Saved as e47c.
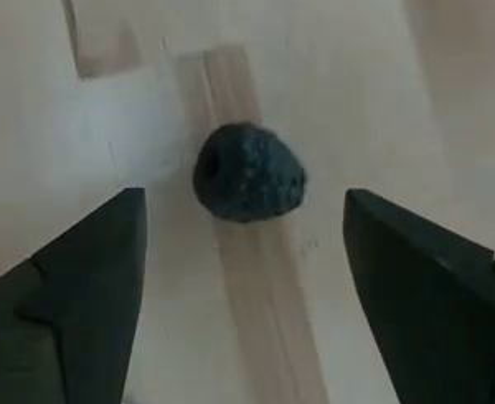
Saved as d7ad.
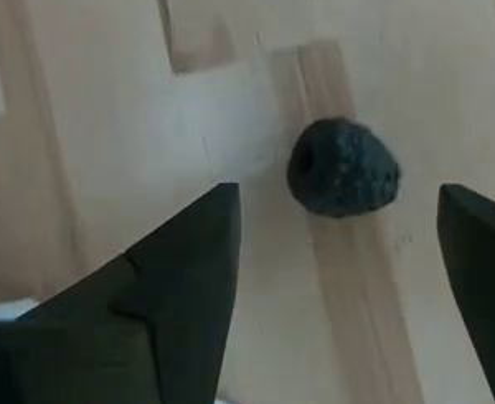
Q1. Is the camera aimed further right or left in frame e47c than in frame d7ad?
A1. right

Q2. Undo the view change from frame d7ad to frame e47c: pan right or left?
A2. left

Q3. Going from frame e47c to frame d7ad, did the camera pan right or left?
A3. left

